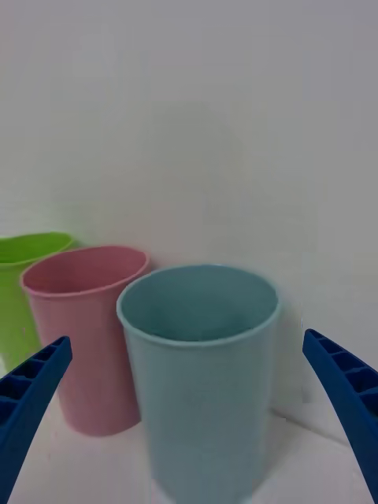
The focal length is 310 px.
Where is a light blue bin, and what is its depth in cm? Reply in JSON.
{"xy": [201, 369], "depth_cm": 26.0}
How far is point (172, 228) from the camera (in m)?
0.432
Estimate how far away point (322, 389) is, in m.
0.384
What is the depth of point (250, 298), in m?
0.360
